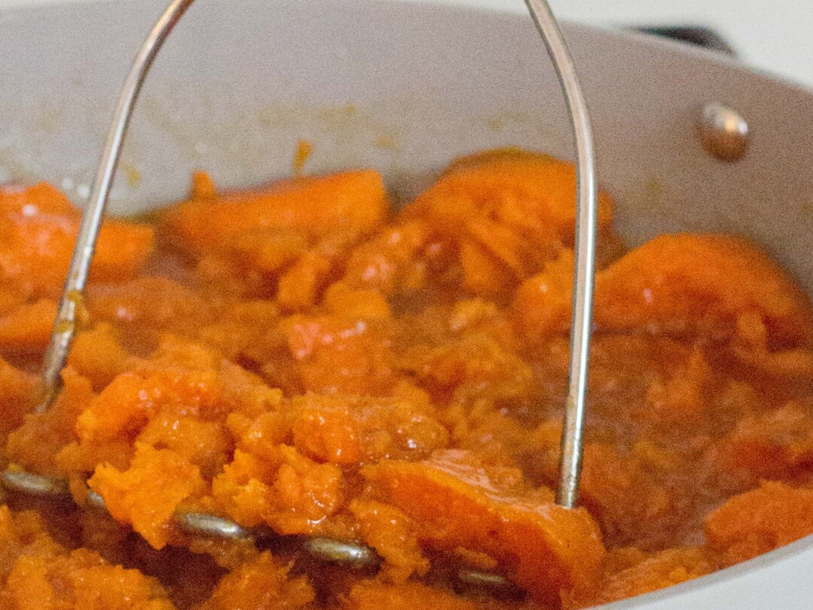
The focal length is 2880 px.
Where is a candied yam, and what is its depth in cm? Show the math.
Location: (497, 525)
Edges: (380, 467), (599, 575)
Span in pixels = √((599 − 380)² + (575 − 467)²) = 244 px
Actual span ≈ 3.8 cm
Distance from the camera = focal length × actual span ÷ span in pixels = 2880 × 3.8 ÷ 244 = 44.9 cm
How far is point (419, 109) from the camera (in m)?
0.607
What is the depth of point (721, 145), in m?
0.566
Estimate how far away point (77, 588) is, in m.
0.440
